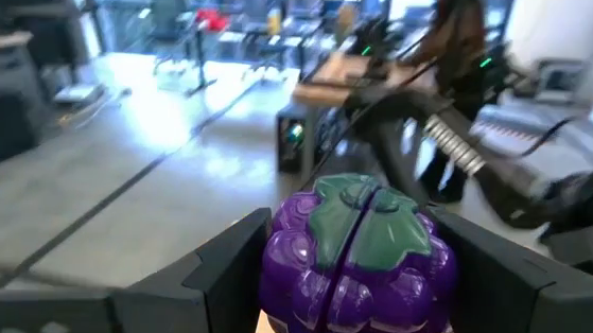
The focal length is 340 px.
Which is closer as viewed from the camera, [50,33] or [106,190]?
[106,190]

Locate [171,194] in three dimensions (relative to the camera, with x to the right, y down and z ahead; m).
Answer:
(-0.910, 0.205, 2.552)

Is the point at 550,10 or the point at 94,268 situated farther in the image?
the point at 550,10

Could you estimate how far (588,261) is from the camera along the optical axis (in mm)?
289

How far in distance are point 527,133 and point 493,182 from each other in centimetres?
398.0

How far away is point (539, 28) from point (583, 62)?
2.469 ft

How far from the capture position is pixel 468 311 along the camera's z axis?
0.255 ft

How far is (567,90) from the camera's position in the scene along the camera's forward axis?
14.489ft

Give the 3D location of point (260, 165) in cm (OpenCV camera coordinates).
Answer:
(-30.2, -0.5, 294.0)

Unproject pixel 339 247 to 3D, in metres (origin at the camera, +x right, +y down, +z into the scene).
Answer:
(0.009, 0.017, 0.072)

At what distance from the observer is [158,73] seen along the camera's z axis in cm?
519.5

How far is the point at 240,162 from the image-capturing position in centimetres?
299.9

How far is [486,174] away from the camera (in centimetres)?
42.1

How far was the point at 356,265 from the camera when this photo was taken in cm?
7.0

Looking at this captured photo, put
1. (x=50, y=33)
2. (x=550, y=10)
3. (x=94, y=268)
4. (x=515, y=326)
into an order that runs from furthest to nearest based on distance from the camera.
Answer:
(x=550, y=10), (x=50, y=33), (x=94, y=268), (x=515, y=326)

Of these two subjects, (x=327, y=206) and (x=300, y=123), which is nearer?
(x=327, y=206)

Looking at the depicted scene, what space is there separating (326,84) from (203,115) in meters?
2.37

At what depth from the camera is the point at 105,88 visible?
14.667 feet

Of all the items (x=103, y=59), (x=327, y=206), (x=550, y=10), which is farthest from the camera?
(x=103, y=59)

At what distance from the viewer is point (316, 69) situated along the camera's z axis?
2230mm

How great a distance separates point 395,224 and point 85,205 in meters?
2.79

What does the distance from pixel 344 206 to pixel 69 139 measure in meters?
3.97

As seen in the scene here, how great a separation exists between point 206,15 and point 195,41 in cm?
40.3
